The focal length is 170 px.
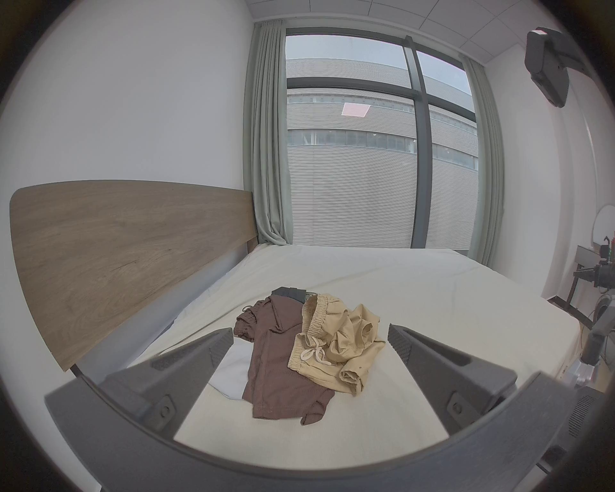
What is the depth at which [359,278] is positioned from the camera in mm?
849

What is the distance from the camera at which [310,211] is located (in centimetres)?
152.4

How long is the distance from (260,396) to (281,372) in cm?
7.4

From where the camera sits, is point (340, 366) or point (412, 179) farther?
point (412, 179)

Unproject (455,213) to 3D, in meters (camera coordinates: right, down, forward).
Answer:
(1.576, -0.350, 1.390)

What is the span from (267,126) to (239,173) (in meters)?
0.46

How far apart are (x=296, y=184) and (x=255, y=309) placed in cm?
122.7

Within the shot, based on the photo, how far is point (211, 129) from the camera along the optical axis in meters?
0.77

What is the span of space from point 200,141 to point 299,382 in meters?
1.08

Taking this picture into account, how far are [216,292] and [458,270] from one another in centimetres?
147.5

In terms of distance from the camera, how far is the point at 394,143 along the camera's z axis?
135.2 centimetres

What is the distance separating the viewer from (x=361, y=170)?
1.43 metres

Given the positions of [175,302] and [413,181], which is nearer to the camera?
[175,302]

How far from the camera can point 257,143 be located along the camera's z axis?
1.20m

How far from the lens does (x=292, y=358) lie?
35.1cm

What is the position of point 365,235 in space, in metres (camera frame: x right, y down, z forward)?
(0.580, -0.112, 1.586)

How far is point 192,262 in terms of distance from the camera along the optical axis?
2.074ft

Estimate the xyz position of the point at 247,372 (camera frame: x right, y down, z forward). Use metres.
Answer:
(-0.134, 0.282, 0.305)

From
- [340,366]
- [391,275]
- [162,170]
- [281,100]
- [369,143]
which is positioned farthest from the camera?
[369,143]

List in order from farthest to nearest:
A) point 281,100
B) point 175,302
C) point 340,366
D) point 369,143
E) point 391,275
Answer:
point 369,143, point 281,100, point 391,275, point 175,302, point 340,366

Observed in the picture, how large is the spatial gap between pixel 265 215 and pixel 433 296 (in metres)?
1.26

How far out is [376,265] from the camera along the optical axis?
3.348ft
